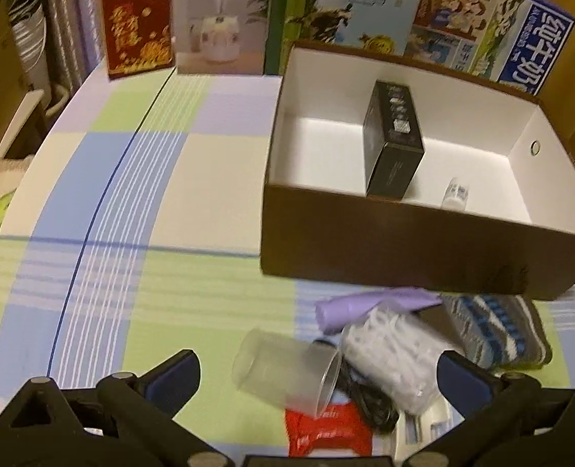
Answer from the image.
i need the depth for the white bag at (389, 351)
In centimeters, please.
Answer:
I'd say 26.1 centimeters.
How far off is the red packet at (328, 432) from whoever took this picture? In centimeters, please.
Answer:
The depth is 24.5 centimeters.
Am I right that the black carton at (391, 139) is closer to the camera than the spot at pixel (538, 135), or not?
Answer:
yes
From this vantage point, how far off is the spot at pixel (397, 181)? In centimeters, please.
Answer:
It's 39.5 centimeters away.
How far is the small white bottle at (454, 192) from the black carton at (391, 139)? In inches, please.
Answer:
Best guess: 4.3 inches.
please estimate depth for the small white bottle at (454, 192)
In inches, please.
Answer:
15.9 inches from the camera.
